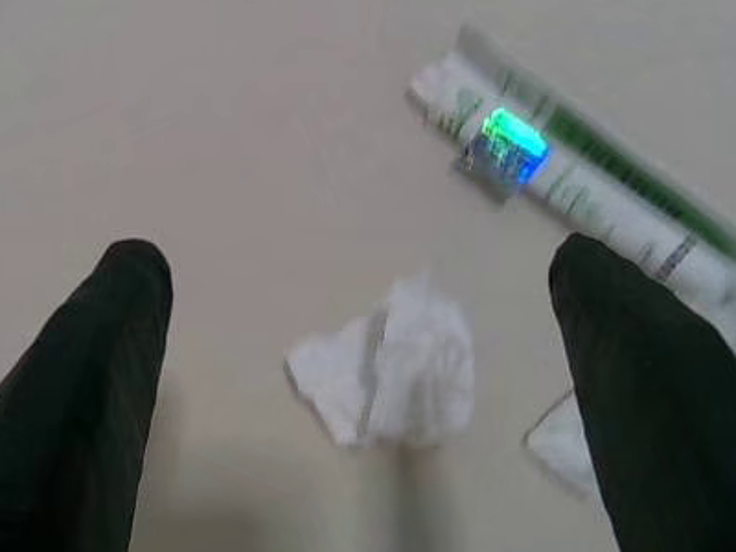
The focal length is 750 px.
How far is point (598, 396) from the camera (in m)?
0.088
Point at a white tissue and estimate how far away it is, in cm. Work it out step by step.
Position in the image: (391, 378)
Opposite edges: (323, 422), (468, 331)
Size in pixels = sqrt((468 - 323)**2 + (422 - 331)**2) = 171 px
Actual size ~ 5.2 cm
Depth = focal length * actual size / size in pixels = 750 * 5.2 / 171 = 22.8 cm
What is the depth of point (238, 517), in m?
0.204
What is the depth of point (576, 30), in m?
0.289
